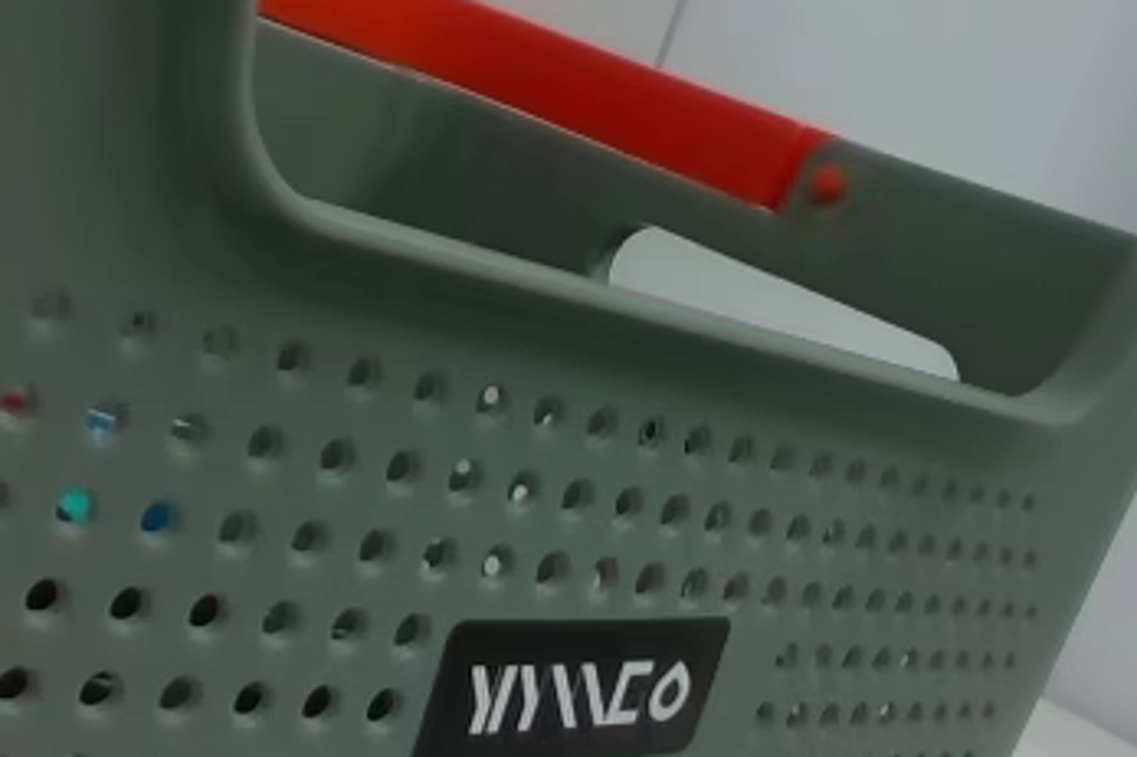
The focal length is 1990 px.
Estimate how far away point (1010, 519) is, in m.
0.346
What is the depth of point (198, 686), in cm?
22.7
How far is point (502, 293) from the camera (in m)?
0.229
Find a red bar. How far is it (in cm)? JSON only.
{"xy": [535, 77], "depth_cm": 53.0}
